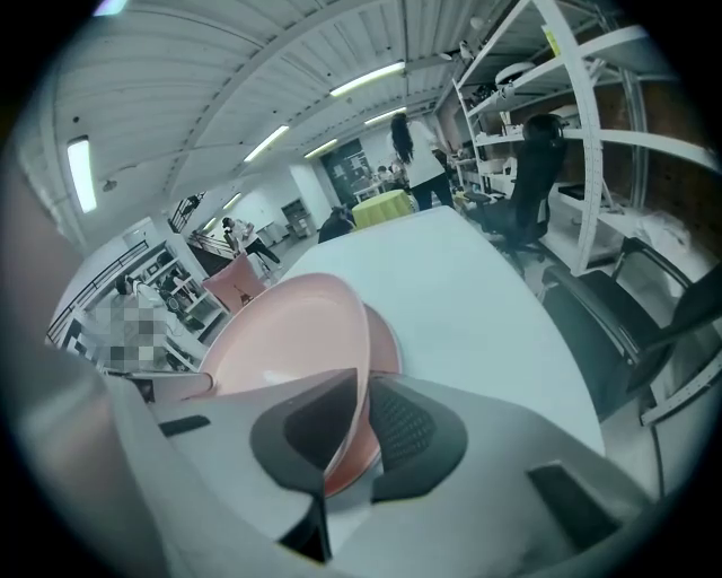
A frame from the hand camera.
Query: How far off is the point at x=228, y=150 from whoever took this picture?
Result: Approximately 2.409 m.
Query: Please tell me the depth of the point at x=433, y=169 as seen from the camera.
Result: Approximately 1.359 m.
Query: what is distance of the point at x=518, y=316 to the camera
Result: Approximately 0.158 m.
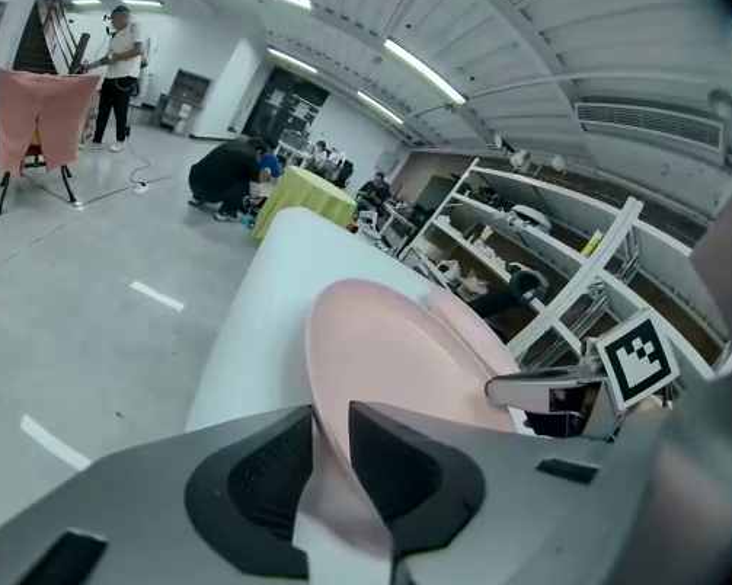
Query: How far off is the point at x=272, y=381 from whoever took this picture?
Result: Approximately 0.128 m.
Query: Please tell me the depth of the point at x=498, y=229 as seen from the camera.
Result: Approximately 2.486 m.
Query: what is distance of the point at x=159, y=303 to the camera
Result: Approximately 0.819 m.
